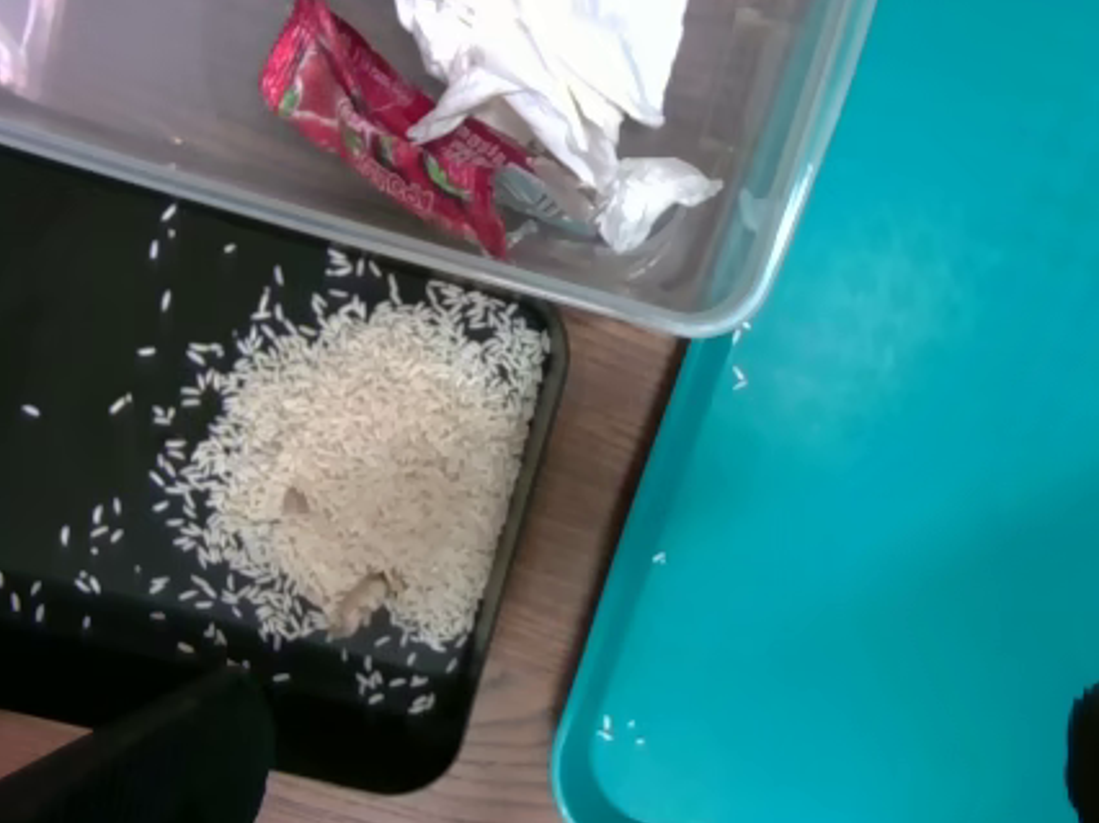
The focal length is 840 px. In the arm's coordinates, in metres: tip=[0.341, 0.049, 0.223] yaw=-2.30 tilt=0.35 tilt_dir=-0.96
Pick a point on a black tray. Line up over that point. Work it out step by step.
Black tray: at (3, 238)
Where the gripper would land: (622, 438)
Offset right in the picture ≈ -0.221 m
Offset up in the picture ≈ 0.071 m
Picture right, in the arm's axes = (cos(yaw), sin(yaw)) = (cos(-2.30), sin(-2.30)) = (-0.666, -0.746)
Picture up, in the arm's axes = (-sin(yaw), cos(yaw)) = (0.746, -0.666)
Move = offset right × picture right + offset up × picture up = -0.221 × (-0.666, -0.746) + 0.071 × (0.746, -0.666) = (0.200, 0.118) m
Goal = tip + move = (0.341, 0.049) + (0.200, 0.118) = (0.541, 0.167) m
Length of the move = √(0.200² + 0.118²) = 0.232 m
Lined up already (within 0.02 m)? 0.232 ≥ 0.02, so no
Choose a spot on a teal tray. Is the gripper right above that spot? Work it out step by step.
Teal tray: at (1051, 455)
Where the gripper would land: (622, 438)
Offset right in the picture ≈ 0.171 m
Offset up in the picture ≈ -0.007 m
Picture right, in the arm's axes = (cos(yaw), sin(yaw)) = (cos(-2.30), sin(-2.30)) = (-0.666, -0.746)
Picture up, in the arm's axes = (-sin(yaw), cos(yaw)) = (0.746, -0.666)
Move = offset right × picture right + offset up × picture up = 0.171 × (-0.666, -0.746) + (-0.007) × (0.746, -0.666) = (-0.119, -0.123) m
Goal = tip + move = (0.341, 0.049) + (-0.119, -0.123) = (0.222, -0.074) m
Length of the move = √((-0.119)² + (-0.123)²) = 0.171 m
Lined up (within 0.02 m)? 0.171 ≥ 0.02, so no
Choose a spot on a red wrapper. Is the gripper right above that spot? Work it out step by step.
Red wrapper: at (336, 89)
Where the gripper would land: (622, 438)
Offset right in the picture ≈ -0.088 m
Offset up in the picture ≈ 0.113 m
Picture right, in the arm's axes = (cos(yaw), sin(yaw)) = (cos(-2.30), sin(-2.30)) = (-0.666, -0.746)
Picture up, in the arm's axes = (-sin(yaw), cos(yaw)) = (0.746, -0.666)
Move = offset right × picture right + offset up × picture up = -0.088 × (-0.666, -0.746) + 0.113 × (0.746, -0.666) = (0.143, -0.010) m
Goal = tip + move = (0.341, 0.049) + (0.143, -0.010) = (0.484, 0.039) m
Length of the move = √(0.143² + (-0.010)²) = 0.143 m
Lined up (within 0.02 m)? 0.143 ≥ 0.02, so no
